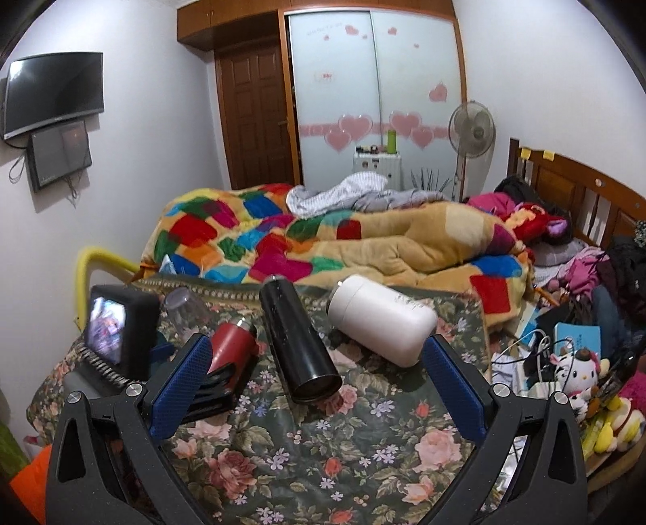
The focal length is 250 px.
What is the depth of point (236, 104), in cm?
223.8
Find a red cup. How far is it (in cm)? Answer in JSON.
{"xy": [229, 347], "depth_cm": 29.0}
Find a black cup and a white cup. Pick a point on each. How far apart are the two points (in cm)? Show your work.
Black cup: pixel (296, 343), depth: about 27.9 cm
White cup: pixel (382, 318), depth: about 28.0 cm
Offset across the image: about 10.3 cm
Depth offset = 28.0 - 27.9 = 0.1 cm
Straight-line distance = sqrt(offset across the image^2 + depth offset^2) = sqrt(10.3^2 + 0.1^2) = 10.3 cm
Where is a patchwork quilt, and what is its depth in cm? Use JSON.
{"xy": [323, 246], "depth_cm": 73.8}
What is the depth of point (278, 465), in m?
0.204
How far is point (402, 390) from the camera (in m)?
0.266
